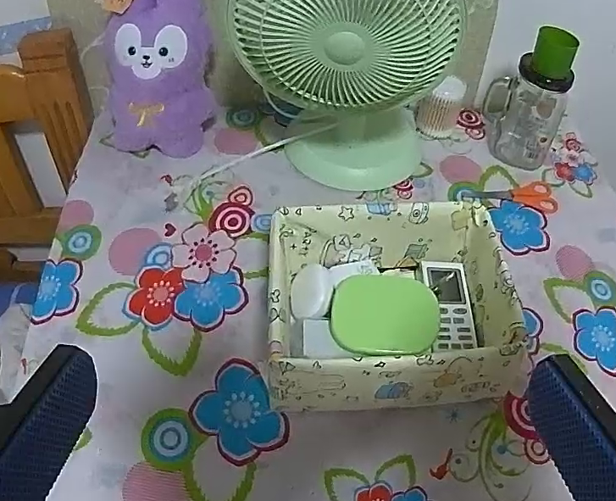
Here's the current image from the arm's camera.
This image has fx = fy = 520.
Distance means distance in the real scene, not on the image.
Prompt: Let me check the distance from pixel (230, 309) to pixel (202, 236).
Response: 0.099 m

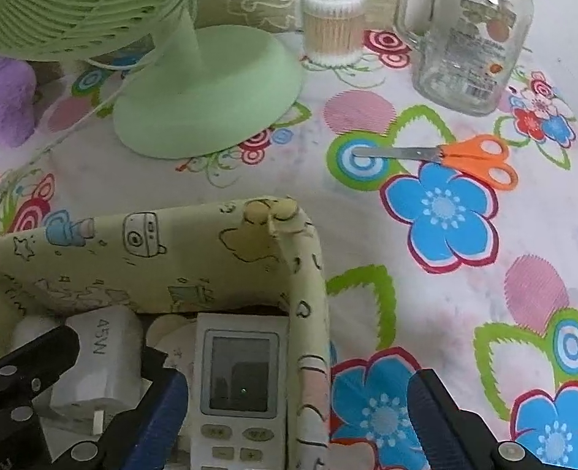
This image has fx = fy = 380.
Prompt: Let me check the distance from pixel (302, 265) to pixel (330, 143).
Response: 0.173 m

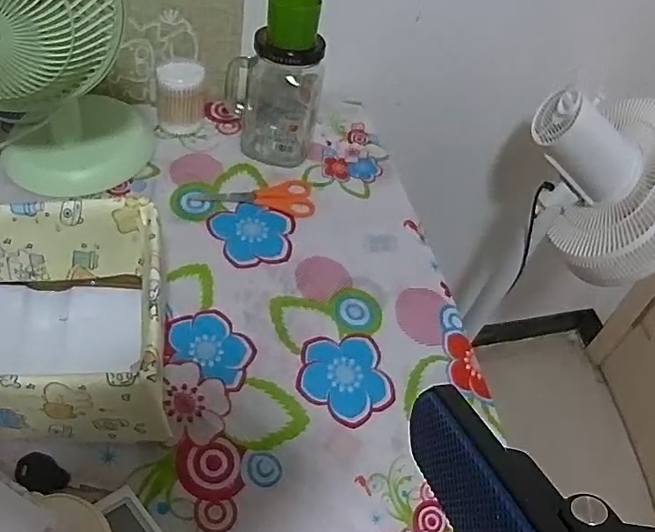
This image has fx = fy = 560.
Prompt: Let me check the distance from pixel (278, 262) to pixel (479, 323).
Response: 0.601 m

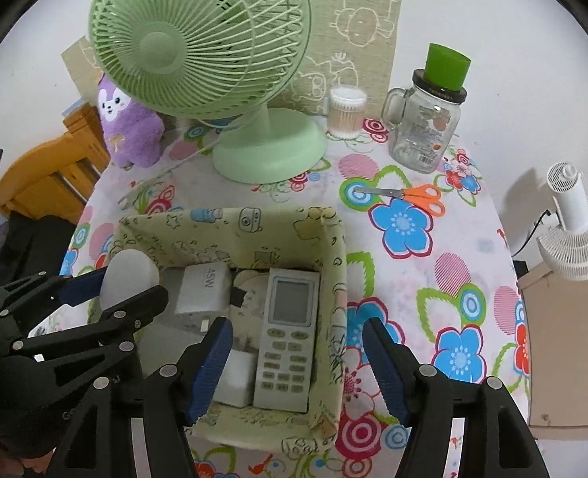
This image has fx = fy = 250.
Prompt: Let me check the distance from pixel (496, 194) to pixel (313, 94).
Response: 0.567 m

